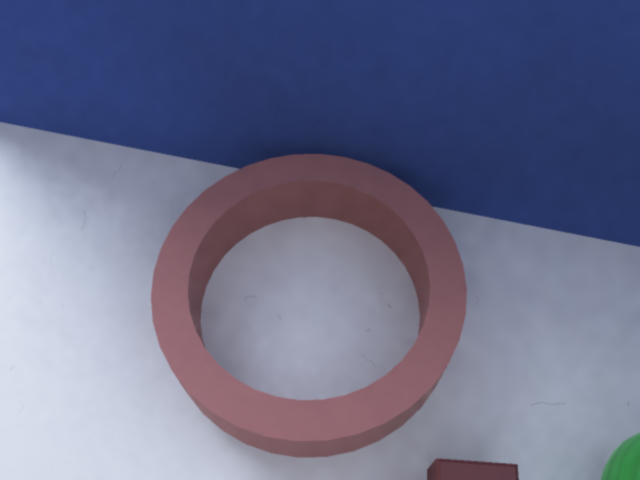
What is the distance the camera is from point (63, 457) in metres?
0.196

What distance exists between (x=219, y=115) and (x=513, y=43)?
0.104 meters

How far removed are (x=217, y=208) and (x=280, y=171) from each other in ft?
0.084

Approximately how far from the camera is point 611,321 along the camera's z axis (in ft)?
0.716

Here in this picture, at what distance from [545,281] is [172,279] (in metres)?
0.129

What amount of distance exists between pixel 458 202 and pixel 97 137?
14.5 centimetres

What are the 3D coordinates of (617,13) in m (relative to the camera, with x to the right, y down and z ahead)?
(0.072, -0.055, 0.153)

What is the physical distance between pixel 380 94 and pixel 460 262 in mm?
59

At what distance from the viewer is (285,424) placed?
0.582 ft

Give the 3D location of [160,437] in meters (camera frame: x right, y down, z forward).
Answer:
(-0.050, 0.062, 0.199)

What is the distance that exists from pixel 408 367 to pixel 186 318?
0.068 metres

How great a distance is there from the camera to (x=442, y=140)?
0.680ft

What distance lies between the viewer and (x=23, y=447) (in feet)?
0.649

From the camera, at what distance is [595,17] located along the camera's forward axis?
0.155 m

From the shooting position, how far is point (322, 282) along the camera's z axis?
22.6 centimetres

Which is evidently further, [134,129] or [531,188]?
[134,129]

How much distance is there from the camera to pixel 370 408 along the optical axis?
180 mm

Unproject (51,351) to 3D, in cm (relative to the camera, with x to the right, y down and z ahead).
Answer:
(-9.0, 3.8, 21.3)

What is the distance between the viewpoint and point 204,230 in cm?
20.8
